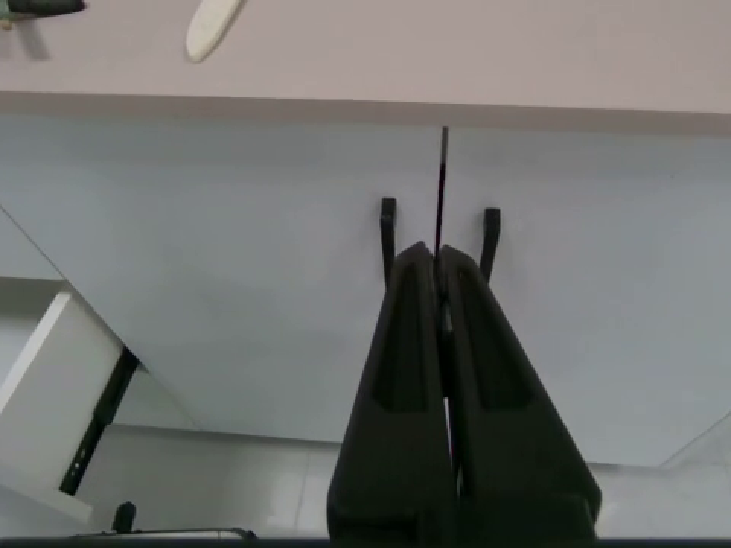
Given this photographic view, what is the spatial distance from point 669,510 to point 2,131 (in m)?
1.02

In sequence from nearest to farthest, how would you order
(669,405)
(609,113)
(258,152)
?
(609,113) < (258,152) < (669,405)

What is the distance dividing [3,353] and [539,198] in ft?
2.35

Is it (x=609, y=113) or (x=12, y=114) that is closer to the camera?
(x=609, y=113)

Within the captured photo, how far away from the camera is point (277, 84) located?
0.31m

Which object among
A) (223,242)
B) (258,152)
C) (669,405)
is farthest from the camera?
(669,405)

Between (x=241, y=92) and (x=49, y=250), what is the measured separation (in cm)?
28.4

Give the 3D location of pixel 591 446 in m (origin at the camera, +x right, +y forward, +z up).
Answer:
(0.312, 0.666, -0.239)

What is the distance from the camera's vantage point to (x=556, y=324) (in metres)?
0.44

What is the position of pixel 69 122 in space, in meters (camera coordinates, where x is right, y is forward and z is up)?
(-0.196, 0.346, 0.101)

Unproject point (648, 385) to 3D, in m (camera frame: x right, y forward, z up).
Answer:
(0.298, 0.506, -0.119)

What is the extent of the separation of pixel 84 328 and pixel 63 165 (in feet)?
0.89

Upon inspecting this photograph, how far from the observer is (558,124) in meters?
0.28

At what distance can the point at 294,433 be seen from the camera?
2.574 feet

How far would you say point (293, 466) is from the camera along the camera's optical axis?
35.42 inches

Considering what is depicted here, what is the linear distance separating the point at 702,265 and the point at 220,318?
1.434 ft

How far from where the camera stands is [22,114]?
1.147 ft

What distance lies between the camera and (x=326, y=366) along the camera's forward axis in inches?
22.61

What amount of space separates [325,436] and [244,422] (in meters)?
0.12

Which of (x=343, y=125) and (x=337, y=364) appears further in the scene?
(x=337, y=364)

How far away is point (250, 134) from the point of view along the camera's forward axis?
0.33m

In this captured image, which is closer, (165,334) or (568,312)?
(568,312)

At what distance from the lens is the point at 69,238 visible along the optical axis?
1.494 feet
